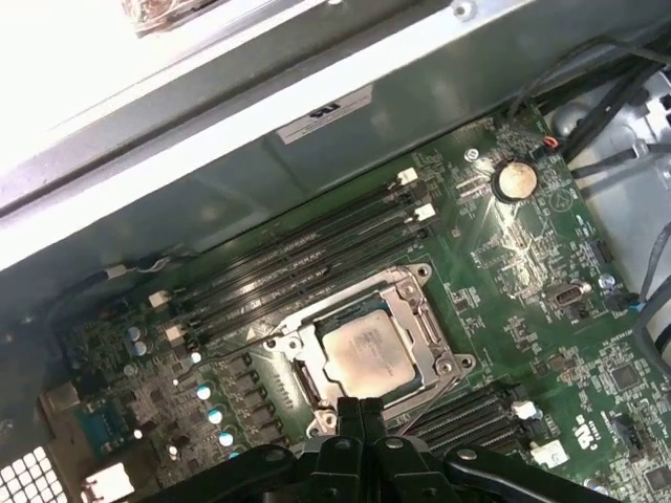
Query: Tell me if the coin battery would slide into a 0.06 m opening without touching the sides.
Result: Yes.
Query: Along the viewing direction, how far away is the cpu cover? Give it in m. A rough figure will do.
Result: 0.22 m.
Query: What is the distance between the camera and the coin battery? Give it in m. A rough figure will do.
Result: 0.22 m.
